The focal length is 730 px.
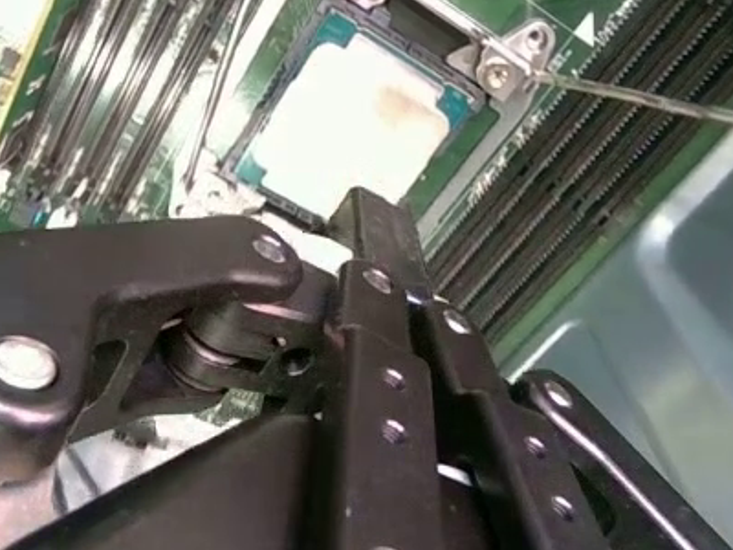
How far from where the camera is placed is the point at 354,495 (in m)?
0.069

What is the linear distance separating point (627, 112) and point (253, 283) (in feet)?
0.463

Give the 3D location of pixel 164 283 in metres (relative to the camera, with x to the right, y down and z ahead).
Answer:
(-0.026, 0.001, 0.092)

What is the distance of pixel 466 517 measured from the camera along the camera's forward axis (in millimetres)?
86

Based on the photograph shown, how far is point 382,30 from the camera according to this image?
0.609 ft

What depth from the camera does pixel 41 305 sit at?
0.075m

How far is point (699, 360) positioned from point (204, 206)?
0.138 meters

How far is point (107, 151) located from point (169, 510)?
6.13 inches

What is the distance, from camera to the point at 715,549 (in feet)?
0.336

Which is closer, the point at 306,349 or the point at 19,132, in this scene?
the point at 306,349

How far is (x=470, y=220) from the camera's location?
21.9cm

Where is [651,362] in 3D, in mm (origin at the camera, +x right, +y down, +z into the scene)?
(76, 23, 199)

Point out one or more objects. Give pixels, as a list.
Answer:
- thin lever (649, 99)

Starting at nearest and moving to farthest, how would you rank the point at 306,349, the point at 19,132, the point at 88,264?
the point at 88,264 < the point at 306,349 < the point at 19,132

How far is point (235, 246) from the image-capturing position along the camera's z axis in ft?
0.356

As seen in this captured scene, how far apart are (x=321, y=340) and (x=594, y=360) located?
0.132 metres

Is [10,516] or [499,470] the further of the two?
[499,470]

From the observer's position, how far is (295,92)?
0.189 m
